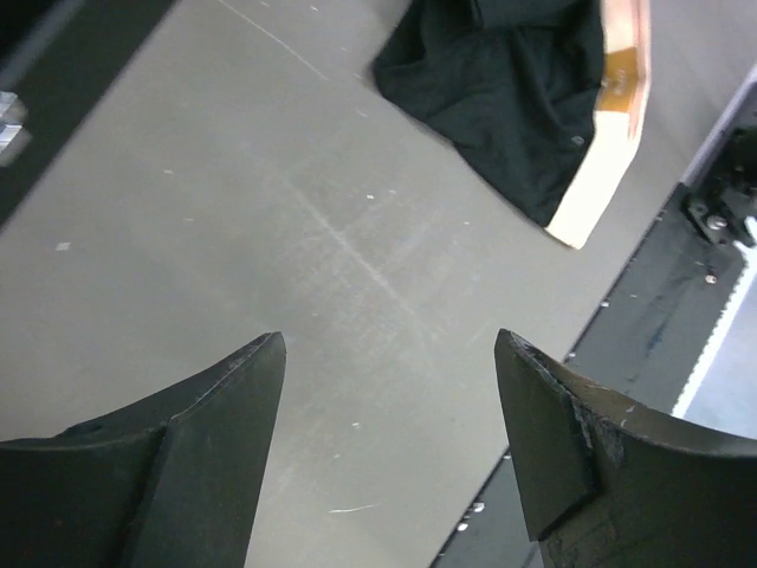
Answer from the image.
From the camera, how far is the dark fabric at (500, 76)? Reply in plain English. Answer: Around 13 inches.
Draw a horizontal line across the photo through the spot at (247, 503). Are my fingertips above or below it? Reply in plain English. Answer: In the photo, the fingertips are above the spot at (247, 503).
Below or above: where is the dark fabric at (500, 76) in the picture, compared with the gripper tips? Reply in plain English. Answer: In the picture, the dark fabric at (500, 76) is above the gripper tips.
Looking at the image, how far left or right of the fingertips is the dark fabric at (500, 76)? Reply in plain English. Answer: 3 inches right to line up with the dark fabric at (500, 76).
